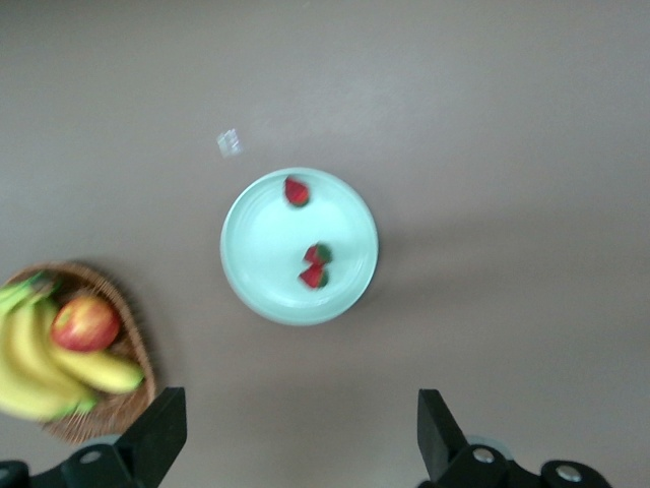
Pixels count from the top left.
Q: The plate seen at (267, 234) left of the gripper?
A: Yes B: No
A: A
Q: What's the horizontal offset of the red strawberry seen at (297, 192) from the tool tip in this view?
A: left: 3 centimeters B: right: 3 centimeters
A: A
Q: Which way, and how far, should the hand shift sideways to be centered on the red apple?
A: right: 30 centimeters B: left: 30 centimeters
A: B
Q: How far is it, along the gripper's heading, from the fingertips to the red strawberry seen at (297, 192)?
A: 17 centimeters B: 33 centimeters
A: B
